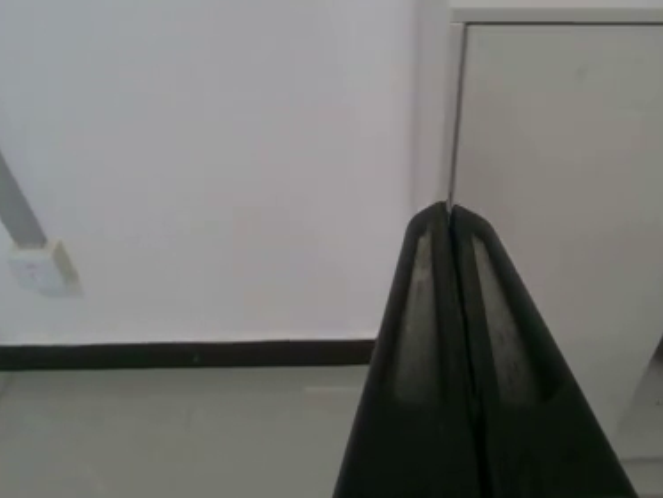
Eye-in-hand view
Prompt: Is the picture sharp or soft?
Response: The picture is rather soft, with little fine detail.

Prompt: The spot at (89, 402) is how far from the camera? Round it. Write numbers in words.
Response: ninety-nine centimetres

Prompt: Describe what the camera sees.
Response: Two black gripper fingers, closed together, point up from the bottom of the view. Behind them are a plain white wall with a dark baseboard, a pale shiny floor and a large flat whitish panel on the right. On the left, a small white box is fixed to the wall at the end of a grey strip.

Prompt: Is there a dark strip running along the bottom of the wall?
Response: Yes, a dark baseboard runs along the bottom of the wall.

Prompt: The point at (599, 224) vs the spot at (93, 331): is the first one farther from the camera? (yes/no)
Response: no

Prompt: how far the point at (599, 224) from the spot at (89, 402)
Round it. Write numbers in words.
Response: eighty-five centimetres

